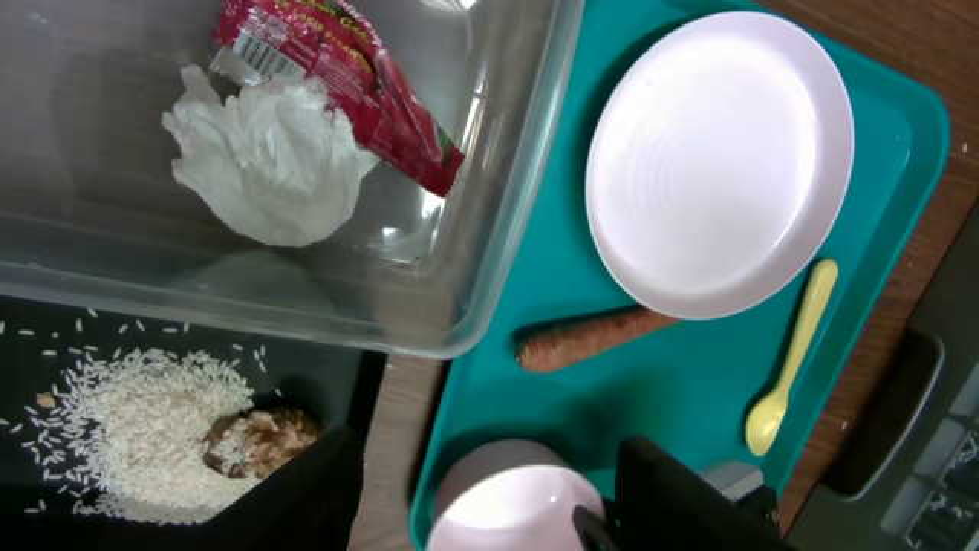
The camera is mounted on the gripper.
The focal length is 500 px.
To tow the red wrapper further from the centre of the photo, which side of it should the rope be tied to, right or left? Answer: Left
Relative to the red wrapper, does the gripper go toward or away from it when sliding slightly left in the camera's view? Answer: Toward
